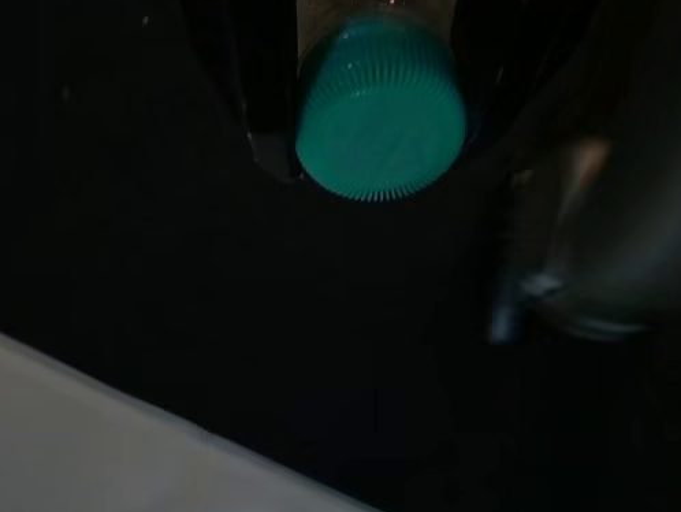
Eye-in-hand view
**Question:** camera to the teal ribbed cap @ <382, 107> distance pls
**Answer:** 0.08 meters

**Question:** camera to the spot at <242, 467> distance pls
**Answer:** 0.56 meters

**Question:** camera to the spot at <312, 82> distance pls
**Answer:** 0.08 meters

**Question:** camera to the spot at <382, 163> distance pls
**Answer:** 0.09 meters

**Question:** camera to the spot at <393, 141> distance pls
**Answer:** 0.09 meters

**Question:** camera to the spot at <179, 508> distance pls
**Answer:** 0.57 meters

